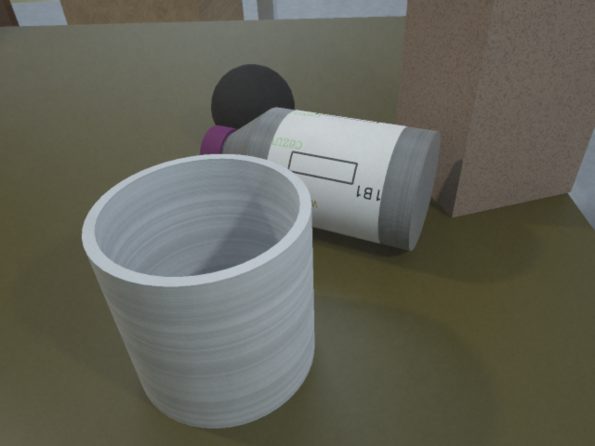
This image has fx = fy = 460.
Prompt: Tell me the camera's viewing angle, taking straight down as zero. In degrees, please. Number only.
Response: 53

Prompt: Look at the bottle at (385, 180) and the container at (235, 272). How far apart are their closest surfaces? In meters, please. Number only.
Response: 0.034

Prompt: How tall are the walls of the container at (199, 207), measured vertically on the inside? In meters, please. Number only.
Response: 0.069

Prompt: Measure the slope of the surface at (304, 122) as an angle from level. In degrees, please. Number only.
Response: 8

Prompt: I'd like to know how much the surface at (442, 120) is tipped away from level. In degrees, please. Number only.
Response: 90

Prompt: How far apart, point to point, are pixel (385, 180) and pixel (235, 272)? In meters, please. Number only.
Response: 0.104

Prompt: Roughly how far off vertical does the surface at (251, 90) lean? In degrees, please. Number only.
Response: 44

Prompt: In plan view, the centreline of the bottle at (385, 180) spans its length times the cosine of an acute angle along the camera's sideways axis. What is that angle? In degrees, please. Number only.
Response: 25

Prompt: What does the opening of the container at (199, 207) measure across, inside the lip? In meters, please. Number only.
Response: 0.067

